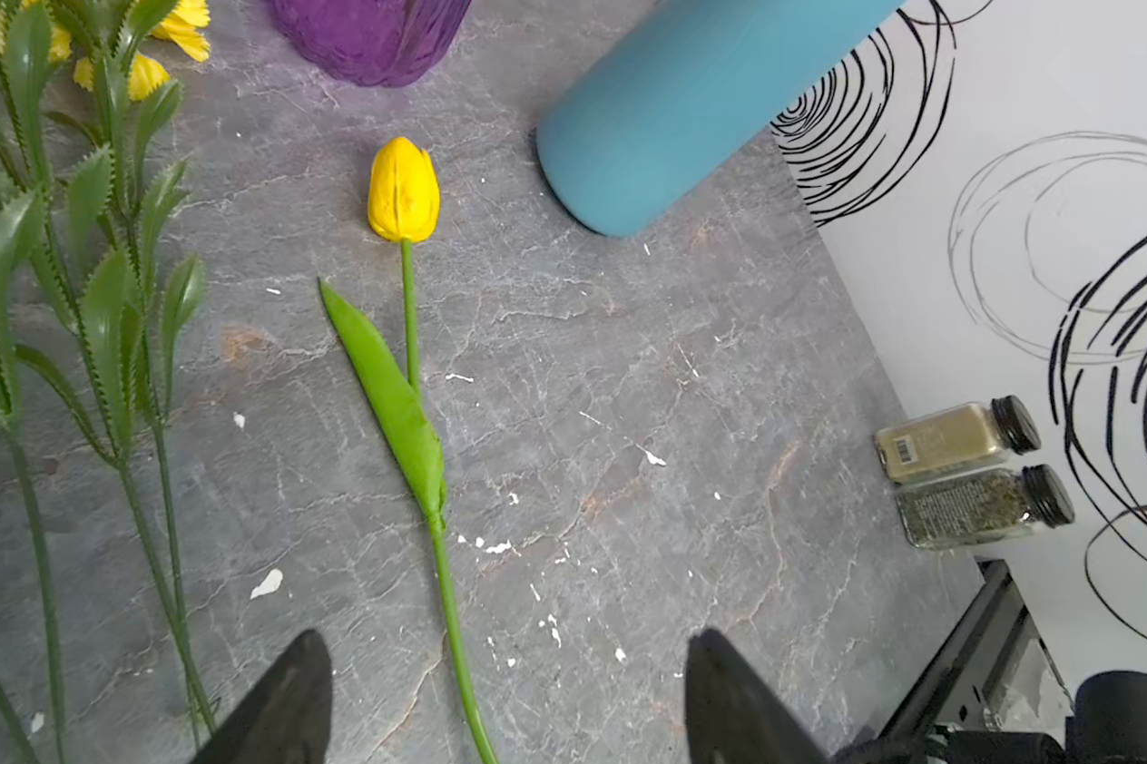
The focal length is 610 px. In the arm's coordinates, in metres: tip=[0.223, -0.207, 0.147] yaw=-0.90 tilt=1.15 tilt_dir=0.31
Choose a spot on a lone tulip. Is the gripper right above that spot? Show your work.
Lone tulip: at (403, 191)
Where the gripper would land: (230, 680)
Offset right in the image: about 0.026 m
Offset up in the image: about 0.180 m
Image right, in the arm's axes = (cos(yaw), sin(yaw)) = (cos(-0.90), sin(-0.90)) = (0.622, -0.783)
Image up, in the arm's axes = (-sin(yaw), cos(yaw)) = (0.783, 0.622)
Move = offset right * image right + offset up * image up = 0.026 * (0.622, -0.783) + 0.180 * (0.783, 0.622) = (0.157, 0.092) m
New position = tip + move = (0.223, -0.207) + (0.157, 0.092) = (0.380, -0.115) m
Distance to move = sqrt(0.157^2 + 0.092^2) = 0.182 m
Lined up (within 0.02 m)? 0.182 >= 0.02, so no
